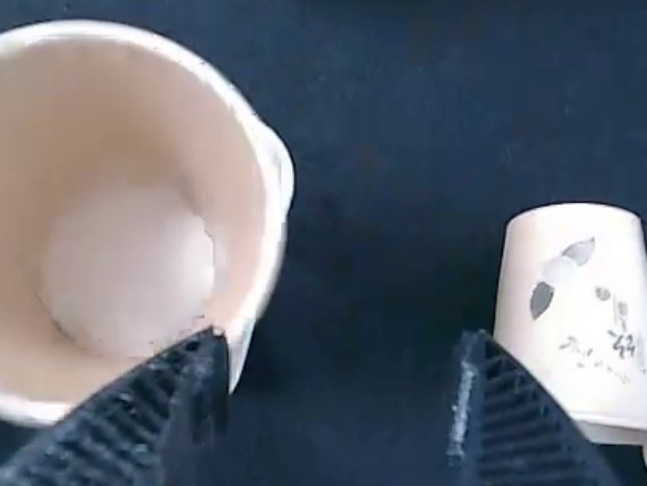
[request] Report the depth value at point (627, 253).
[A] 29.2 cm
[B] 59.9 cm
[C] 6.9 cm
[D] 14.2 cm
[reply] A
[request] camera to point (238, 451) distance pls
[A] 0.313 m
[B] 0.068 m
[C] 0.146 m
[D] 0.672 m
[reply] A
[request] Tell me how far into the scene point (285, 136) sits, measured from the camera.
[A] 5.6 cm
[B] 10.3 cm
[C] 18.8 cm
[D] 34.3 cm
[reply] D
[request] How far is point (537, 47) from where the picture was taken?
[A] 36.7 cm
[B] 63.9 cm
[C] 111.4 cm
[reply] A
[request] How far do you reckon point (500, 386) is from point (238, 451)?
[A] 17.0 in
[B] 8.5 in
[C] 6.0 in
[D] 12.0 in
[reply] B
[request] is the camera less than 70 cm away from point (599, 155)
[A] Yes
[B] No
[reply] A
